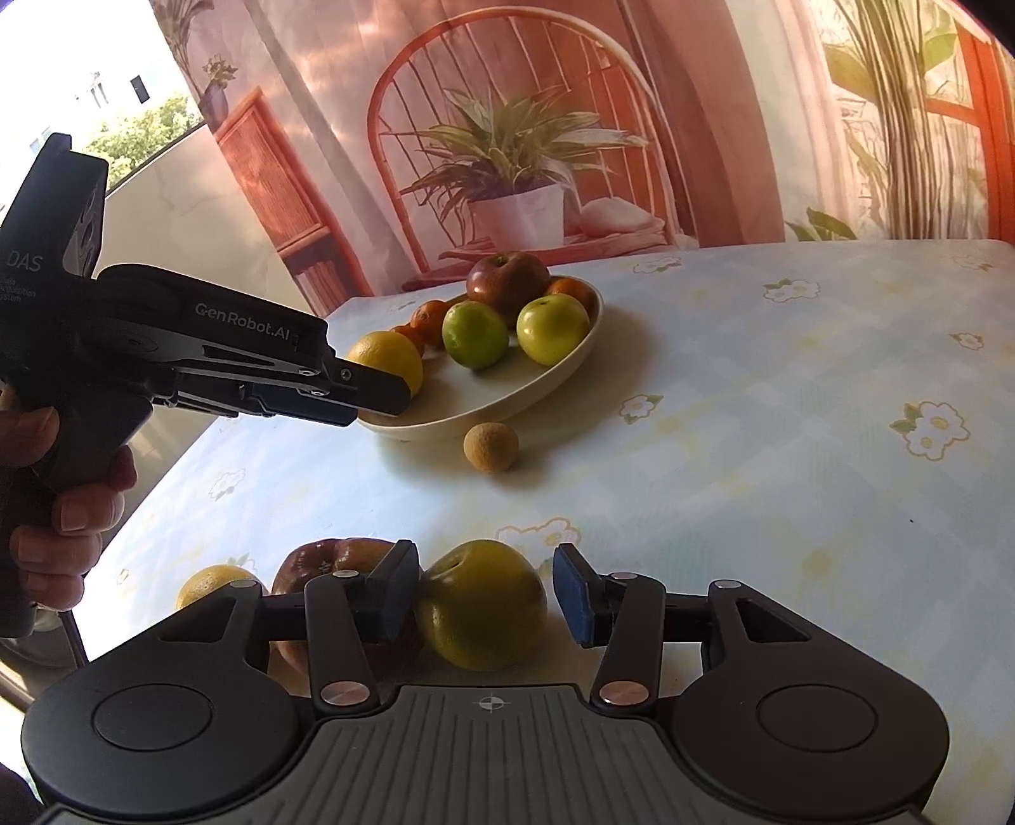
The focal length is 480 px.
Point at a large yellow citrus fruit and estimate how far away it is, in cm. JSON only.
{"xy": [386, 350], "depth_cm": 31.7}
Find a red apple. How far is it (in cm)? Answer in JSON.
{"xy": [502, 282], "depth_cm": 33.1}
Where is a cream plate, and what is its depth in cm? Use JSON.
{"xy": [456, 399], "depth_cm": 32.0}
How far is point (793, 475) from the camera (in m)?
0.17
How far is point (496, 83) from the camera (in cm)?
43.8
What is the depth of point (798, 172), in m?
0.37
